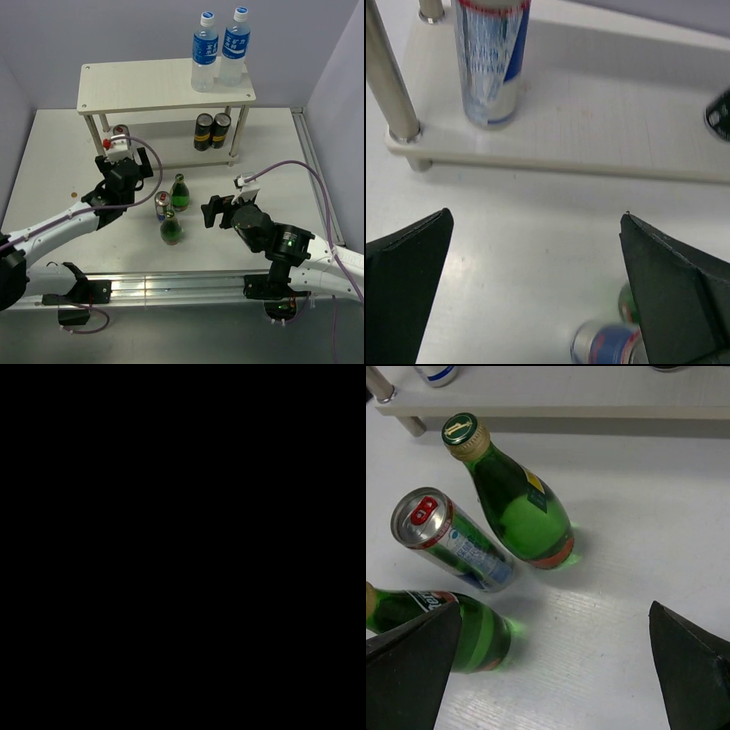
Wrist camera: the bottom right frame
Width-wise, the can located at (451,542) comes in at 4.8 centimetres.
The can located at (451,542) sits 26.8 centimetres from the camera.
